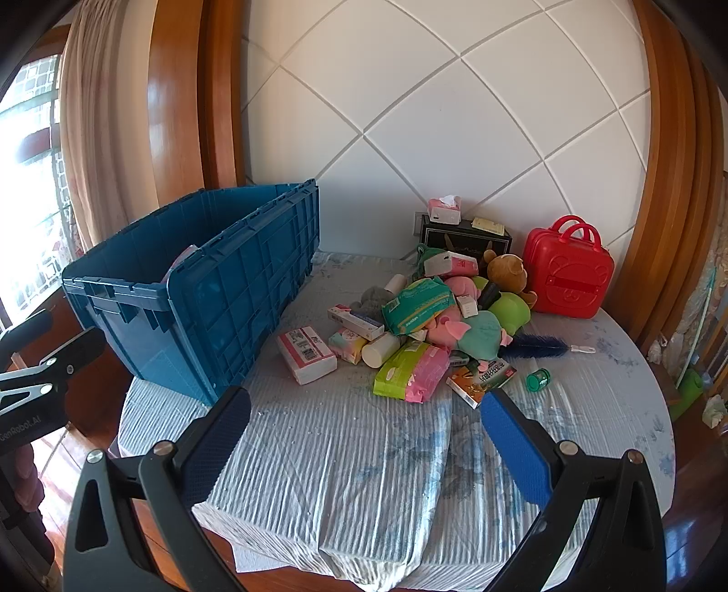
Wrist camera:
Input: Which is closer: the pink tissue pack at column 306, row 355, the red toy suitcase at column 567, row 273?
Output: The pink tissue pack
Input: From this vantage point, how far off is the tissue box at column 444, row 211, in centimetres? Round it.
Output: 74 cm
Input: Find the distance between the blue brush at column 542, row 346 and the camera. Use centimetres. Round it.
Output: 57 cm
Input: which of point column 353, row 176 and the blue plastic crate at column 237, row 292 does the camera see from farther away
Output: Point column 353, row 176
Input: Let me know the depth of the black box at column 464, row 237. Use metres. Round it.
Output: 0.76 m
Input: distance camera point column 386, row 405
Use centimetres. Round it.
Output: 49 cm
